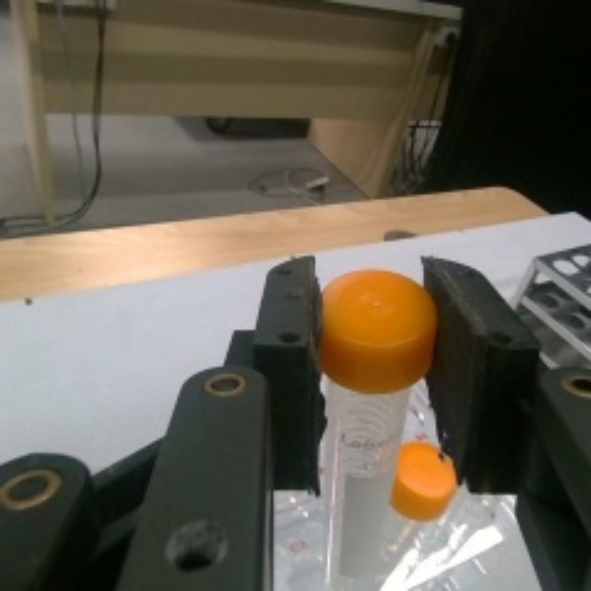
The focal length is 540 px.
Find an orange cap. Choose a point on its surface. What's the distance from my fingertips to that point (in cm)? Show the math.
Where the fingertips would meet: at (362, 305), depth ≈ 11.2 cm
Orange cap: at (377, 309), depth ≈ 9.3 cm
Forward = object depth − fingertip depth = 9.3 − 11.2 = -1.9 cm
Right of the fingertips ≈ 0.1 cm
Down from the fingertips ≈ 0.0 cm
Distance = √(forward² + right² + down²) = √((-1.9)² + 0.1² + 0.0²) = 1.9 cm
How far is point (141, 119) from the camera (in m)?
2.271
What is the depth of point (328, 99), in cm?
172.9
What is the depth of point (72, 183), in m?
1.716
